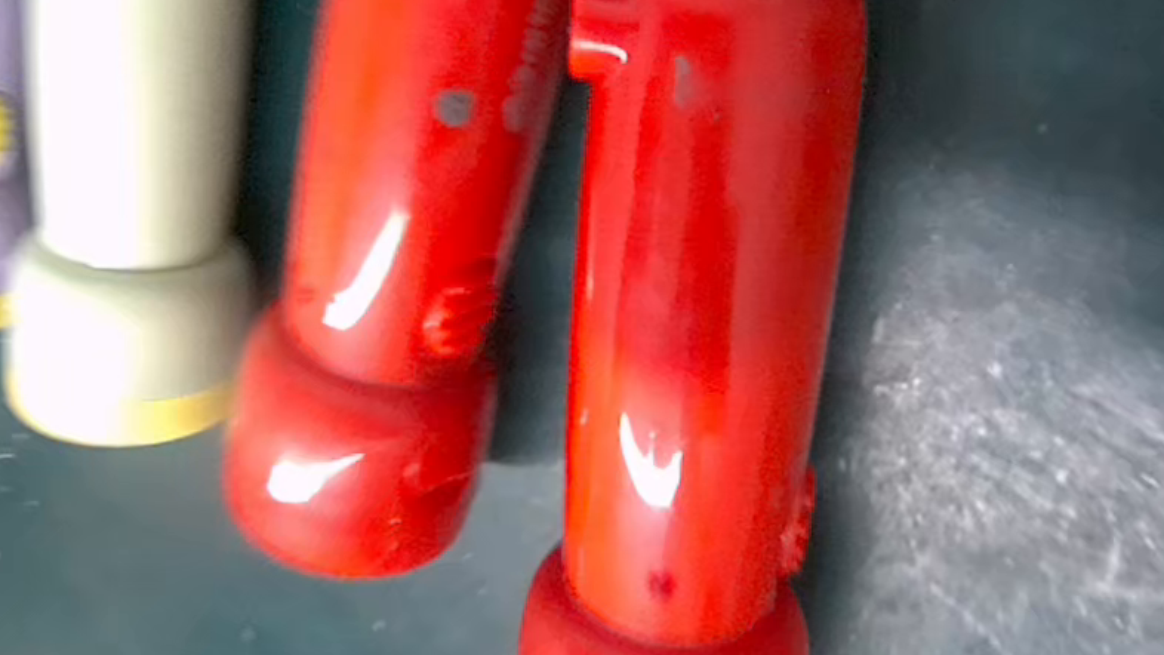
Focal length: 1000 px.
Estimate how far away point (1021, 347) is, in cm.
14.6
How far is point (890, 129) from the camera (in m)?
0.149
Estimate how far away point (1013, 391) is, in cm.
14.9
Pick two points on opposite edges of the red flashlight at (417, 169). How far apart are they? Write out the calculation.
True span ≈ 3.7 cm
Opposite edges: (301, 151), (529, 187)
Apparent span = sqrt((529 - 301)^2 + (187 - 151)^2) = 231 px
